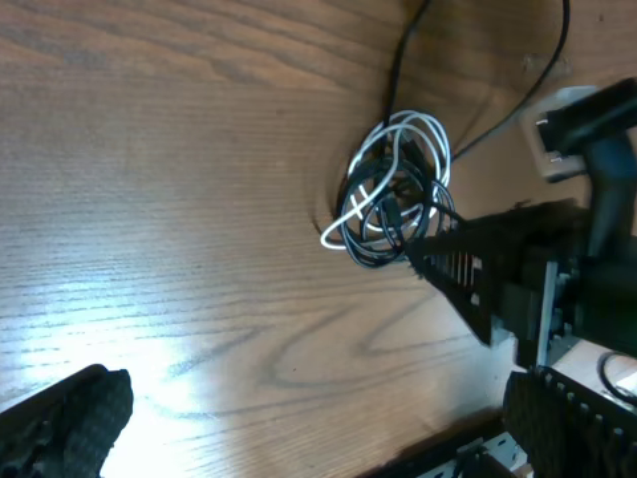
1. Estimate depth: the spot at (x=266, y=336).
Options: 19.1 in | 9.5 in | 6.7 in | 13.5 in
13.5 in
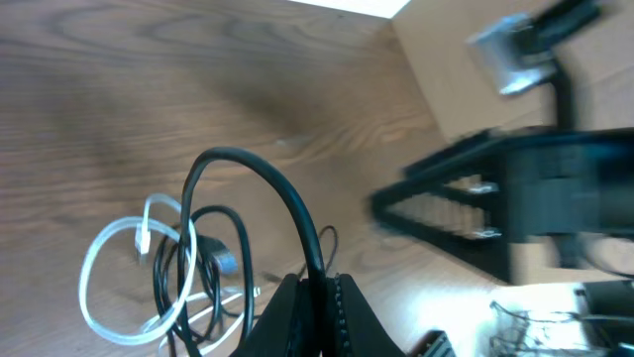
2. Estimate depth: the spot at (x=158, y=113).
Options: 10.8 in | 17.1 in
17.1 in
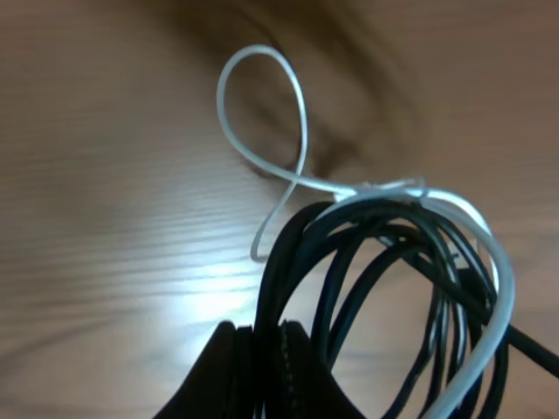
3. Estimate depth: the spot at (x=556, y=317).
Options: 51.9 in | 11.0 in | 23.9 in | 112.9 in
11.0 in
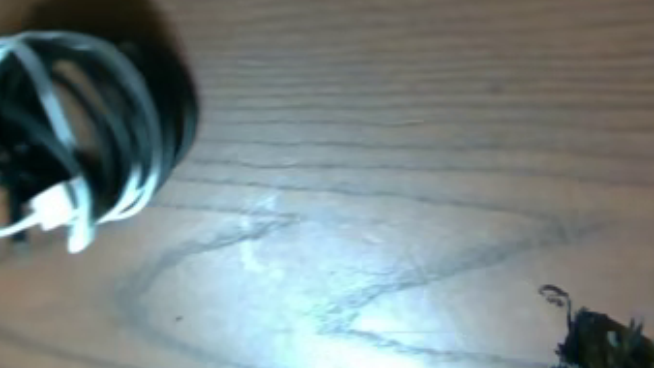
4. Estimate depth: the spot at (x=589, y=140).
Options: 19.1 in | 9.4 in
9.4 in
